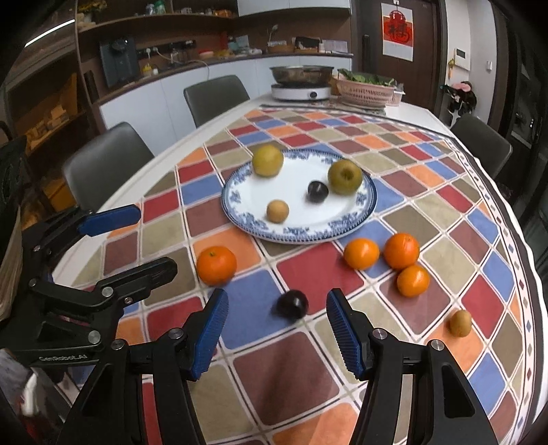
camera to the counter at (228,63) distance pls
Reply in plain English.
That's 46.1 in.
Along the viewing direction, how far away is pixel (136,85)? Reply in plain English.
It's roughly 25.3 in from the lens.
How far is the dark plum at (292,304) from where the picture was taken? Reply in plain English.
The depth is 6.5 in.
Find out if pixel (395,333) is farther than 4 in from the camera
Return a boolean.
True
Find which of the blue-rimmed plate at (362,208) and pixel (370,295) lies farther from the camera. Reply in plain English.
It's the blue-rimmed plate at (362,208).
What's the 3D distance the counter at (228,63) to the blue-rimmed plate at (362,208)? Reply in plain English.
approx 64.6 in
Depth reading at pixel (169,274)? Reply in plain English.
Maybe 4.6 in.
